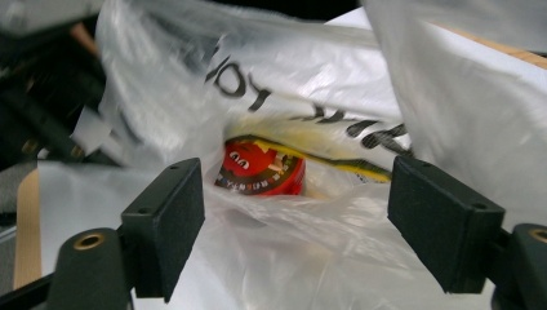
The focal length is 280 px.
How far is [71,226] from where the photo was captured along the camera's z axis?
246mm

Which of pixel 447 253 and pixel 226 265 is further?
pixel 226 265

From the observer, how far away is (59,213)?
10.07 inches

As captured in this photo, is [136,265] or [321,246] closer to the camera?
[136,265]

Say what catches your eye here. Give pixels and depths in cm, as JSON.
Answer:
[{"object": "red can", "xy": [261, 169], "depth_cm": 16.5}]

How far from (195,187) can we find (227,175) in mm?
77

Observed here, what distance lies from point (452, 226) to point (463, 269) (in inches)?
0.41

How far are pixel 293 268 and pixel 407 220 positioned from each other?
0.129 m

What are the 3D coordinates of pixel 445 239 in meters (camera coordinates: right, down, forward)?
(0.045, 0.022, 0.072)

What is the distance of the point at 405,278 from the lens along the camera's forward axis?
186 millimetres

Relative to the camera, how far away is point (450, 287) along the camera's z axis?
2.79 inches

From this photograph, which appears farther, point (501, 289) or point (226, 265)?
point (226, 265)

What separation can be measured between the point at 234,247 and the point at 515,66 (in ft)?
1.152

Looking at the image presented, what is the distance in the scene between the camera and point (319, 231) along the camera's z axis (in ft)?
0.678

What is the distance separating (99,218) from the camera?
247mm

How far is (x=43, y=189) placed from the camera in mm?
276

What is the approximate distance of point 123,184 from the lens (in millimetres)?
268

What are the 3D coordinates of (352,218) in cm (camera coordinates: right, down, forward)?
(6.0, 4.8, 21.1)
